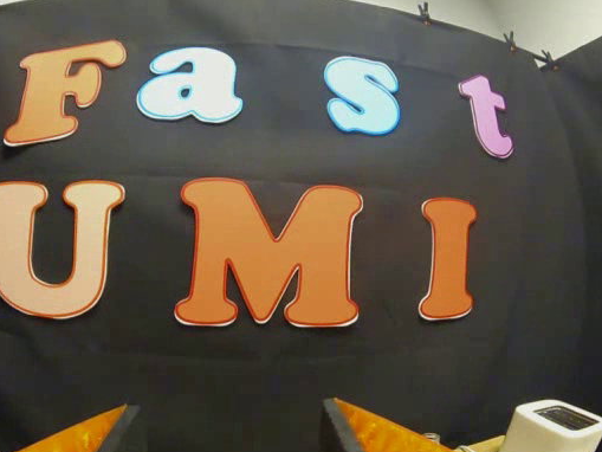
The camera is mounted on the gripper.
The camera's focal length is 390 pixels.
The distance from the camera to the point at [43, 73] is 29.2 inches.
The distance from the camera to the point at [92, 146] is 27.5 inches.
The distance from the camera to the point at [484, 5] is 76.7 inches.
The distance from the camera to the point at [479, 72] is 38.4 inches.
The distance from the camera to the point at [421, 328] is 29.6 inches.
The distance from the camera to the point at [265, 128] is 30.9 inches.
